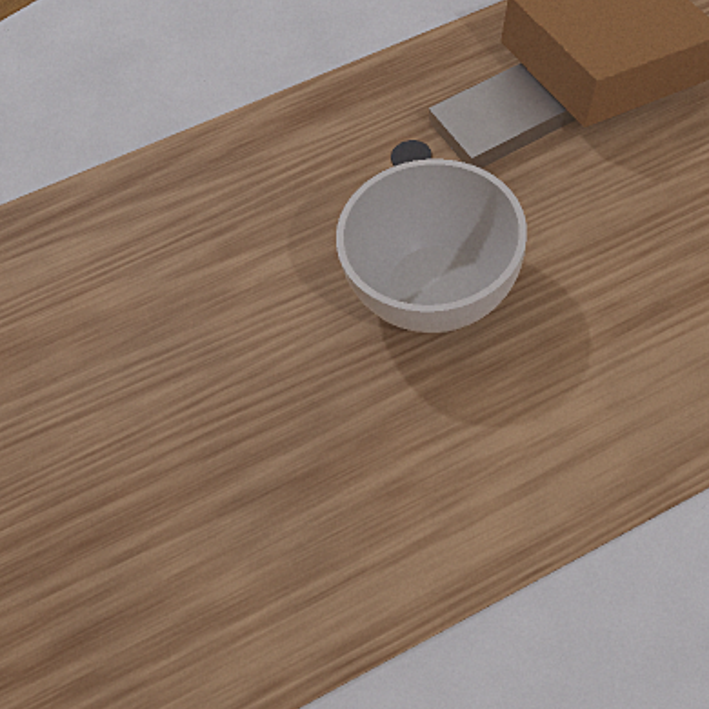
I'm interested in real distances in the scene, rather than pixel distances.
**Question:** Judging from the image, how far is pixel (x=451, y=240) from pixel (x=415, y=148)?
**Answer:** 6.6 cm.

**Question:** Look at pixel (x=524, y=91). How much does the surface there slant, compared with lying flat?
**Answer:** 0°.

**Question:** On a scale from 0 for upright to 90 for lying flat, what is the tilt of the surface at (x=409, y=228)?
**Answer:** 37°.

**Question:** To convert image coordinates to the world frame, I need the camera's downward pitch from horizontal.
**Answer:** 59°.

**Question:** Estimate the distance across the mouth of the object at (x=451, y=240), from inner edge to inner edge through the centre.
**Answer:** 7.8 cm.

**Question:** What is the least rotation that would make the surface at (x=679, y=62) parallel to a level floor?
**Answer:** 89°.

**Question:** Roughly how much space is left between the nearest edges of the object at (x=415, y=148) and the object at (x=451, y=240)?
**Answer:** 3.8 cm.

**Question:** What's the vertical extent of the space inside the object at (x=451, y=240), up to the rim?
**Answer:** 4.0 cm.

